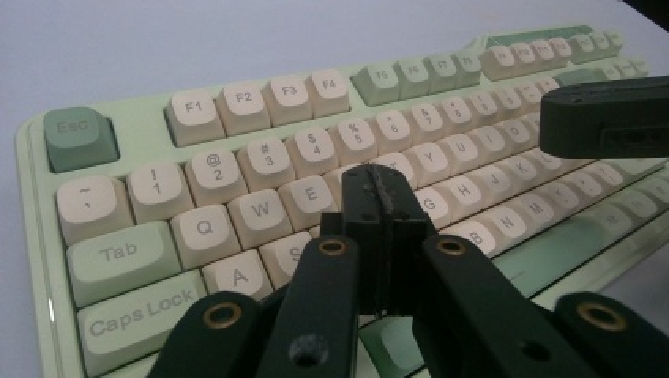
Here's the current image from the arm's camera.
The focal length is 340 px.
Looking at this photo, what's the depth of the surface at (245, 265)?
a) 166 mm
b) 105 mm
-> b
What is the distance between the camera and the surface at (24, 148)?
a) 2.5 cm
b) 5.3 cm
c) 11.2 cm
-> c
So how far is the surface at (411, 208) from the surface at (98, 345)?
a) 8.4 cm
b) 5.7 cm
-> a
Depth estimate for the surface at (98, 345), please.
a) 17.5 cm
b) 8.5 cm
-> b
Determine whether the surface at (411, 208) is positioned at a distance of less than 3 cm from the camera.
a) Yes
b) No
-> b
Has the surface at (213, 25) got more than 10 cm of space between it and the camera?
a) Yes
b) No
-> a
